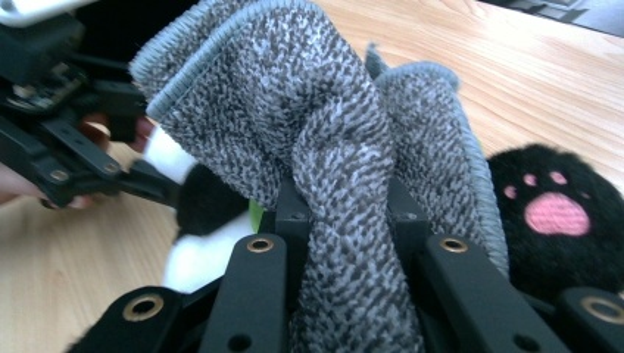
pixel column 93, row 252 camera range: 0.25m
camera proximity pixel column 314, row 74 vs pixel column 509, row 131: pixel column 314, row 74
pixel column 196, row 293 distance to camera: 0.07m
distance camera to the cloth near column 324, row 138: 0.08m
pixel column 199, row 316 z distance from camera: 0.06m
